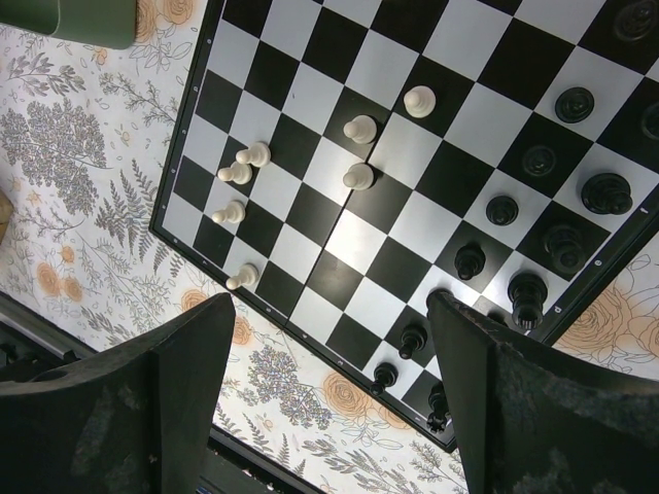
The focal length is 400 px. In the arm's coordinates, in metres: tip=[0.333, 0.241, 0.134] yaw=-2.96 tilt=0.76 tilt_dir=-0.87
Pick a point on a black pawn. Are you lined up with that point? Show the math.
Black pawn: pixel (385, 375)
Going straight down, the gripper lands at: (406, 247)
Error right in the image ≈ -0.012 m
Error up in the image ≈ -0.086 m
Image right, in the arm's axes = (cos(yaw), sin(yaw)) = (cos(-2.96), sin(-2.96)) = (-0.984, -0.181)
Image up, in the arm's axes = (-sin(yaw), cos(yaw)) = (0.181, -0.984)
Move = error right · image right + error up · image up = -0.012 · (-0.984, -0.181) + (-0.086) · (0.181, -0.984) = (-0.004, 0.087) m
New position = tip + move = (0.333, 0.241) + (-0.004, 0.087) = (0.329, 0.328) m
Length of the move = √((-0.004)² + 0.087²) = 0.087 m
Lined up (within 0.02 m)? 0.087 ≥ 0.02, so no
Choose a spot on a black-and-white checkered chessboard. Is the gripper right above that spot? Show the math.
Black-and-white checkered chessboard: pixel (351, 265)
Going straight down, the gripper lands at: (406, 247)
Error right in the image ≈ -0.036 m
Error up in the image ≈ -0.015 m
Image right, in the arm's axes = (cos(yaw), sin(yaw)) = (cos(-2.96), sin(-2.96)) = (-0.984, -0.181)
Image up, in the arm's axes = (-sin(yaw), cos(yaw)) = (0.181, -0.984)
Move = error right · image right + error up · image up = -0.036 · (-0.984, -0.181) + (-0.015) · (0.181, -0.984) = (0.033, 0.021) m
New position = tip + move = (0.333, 0.241) + (0.033, 0.021) = (0.366, 0.262) m
Length of the move = √(0.033² + 0.021²) = 0.039 m
Lined up (within 0.02 m)? 0.039 ≥ 0.02, so no
